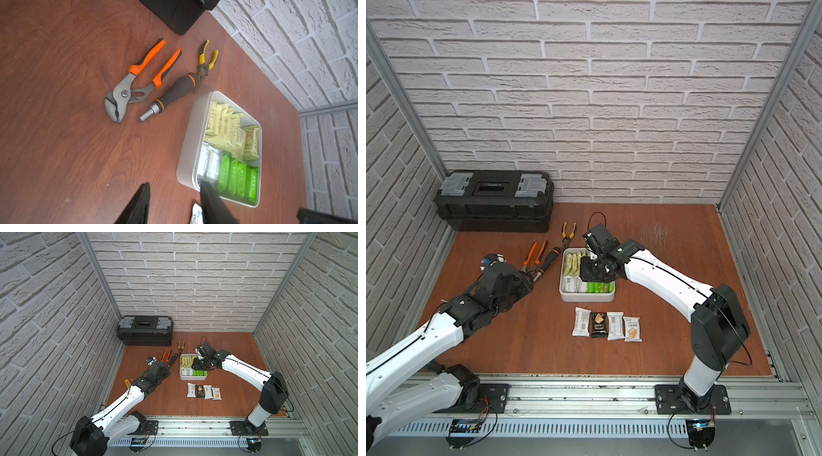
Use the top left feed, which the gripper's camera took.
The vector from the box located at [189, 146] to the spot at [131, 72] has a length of 16.5 cm.
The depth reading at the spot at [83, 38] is 20.4 cm.
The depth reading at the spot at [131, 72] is 22.2 cm.
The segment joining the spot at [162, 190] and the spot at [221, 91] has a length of 28.6 cm.
